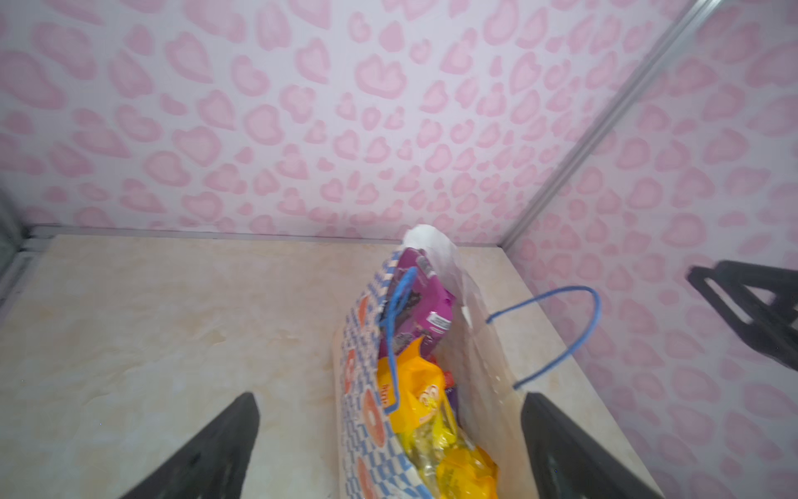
In this image, the depth of the yellow packet near (419, 376) is roughly 0.282 meters.
I need to move sideways to line up with the yellow packet near (419, 376), and the move is 0.033 meters right.
